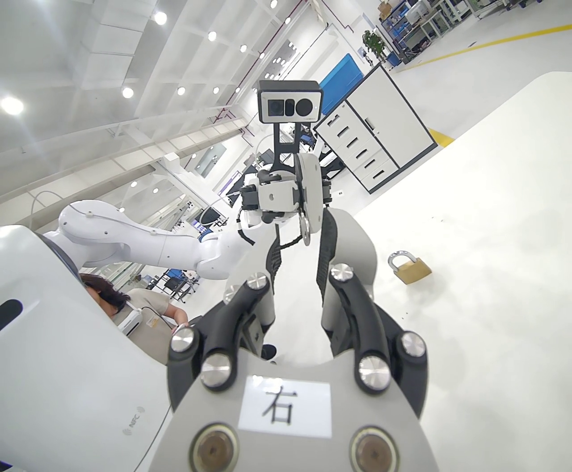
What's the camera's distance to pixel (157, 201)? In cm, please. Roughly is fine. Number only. 528
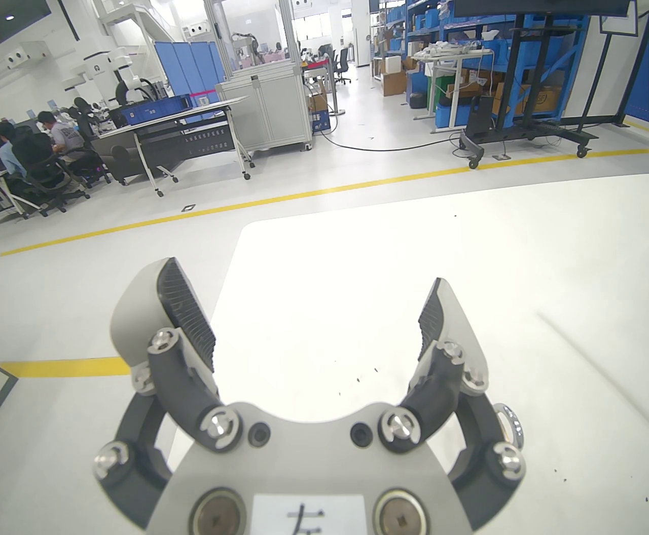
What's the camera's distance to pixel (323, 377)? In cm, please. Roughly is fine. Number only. 28
